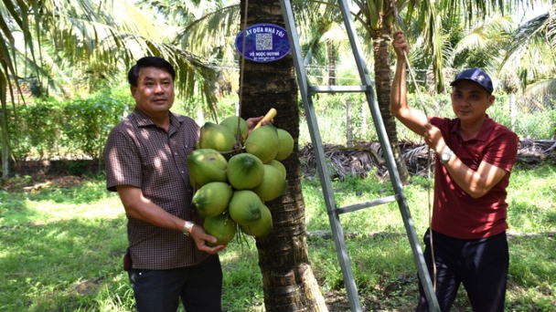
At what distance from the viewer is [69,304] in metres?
3.54

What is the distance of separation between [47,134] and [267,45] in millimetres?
9066

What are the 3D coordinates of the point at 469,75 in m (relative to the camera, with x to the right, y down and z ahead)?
(0.93, -0.39, 2.24)

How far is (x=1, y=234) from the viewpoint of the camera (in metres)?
5.75

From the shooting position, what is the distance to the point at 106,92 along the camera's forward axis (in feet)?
35.7

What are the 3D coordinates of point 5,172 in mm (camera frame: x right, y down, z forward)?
(-5343, 331, 9062)

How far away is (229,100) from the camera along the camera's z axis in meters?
18.2

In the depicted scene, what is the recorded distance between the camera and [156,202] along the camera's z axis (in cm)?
205

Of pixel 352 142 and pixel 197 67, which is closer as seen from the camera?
pixel 197 67

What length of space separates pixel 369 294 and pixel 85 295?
2.25 m

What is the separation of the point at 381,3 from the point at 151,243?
5119 millimetres

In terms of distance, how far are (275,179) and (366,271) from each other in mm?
2434

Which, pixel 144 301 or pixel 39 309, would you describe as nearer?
pixel 144 301

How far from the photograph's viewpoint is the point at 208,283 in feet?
7.36

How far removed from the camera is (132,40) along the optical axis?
20.4ft

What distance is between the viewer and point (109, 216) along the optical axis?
6520 mm

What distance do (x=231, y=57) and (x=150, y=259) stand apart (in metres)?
18.5

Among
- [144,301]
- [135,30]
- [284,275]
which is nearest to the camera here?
[144,301]

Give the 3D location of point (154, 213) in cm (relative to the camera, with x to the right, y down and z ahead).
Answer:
(-51, 24, 191)

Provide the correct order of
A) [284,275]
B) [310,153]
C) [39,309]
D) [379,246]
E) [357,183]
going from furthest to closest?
1. [310,153]
2. [357,183]
3. [379,246]
4. [39,309]
5. [284,275]

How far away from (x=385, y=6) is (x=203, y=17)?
3004 millimetres

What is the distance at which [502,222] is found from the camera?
2.27 metres

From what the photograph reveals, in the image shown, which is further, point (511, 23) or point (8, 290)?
point (511, 23)
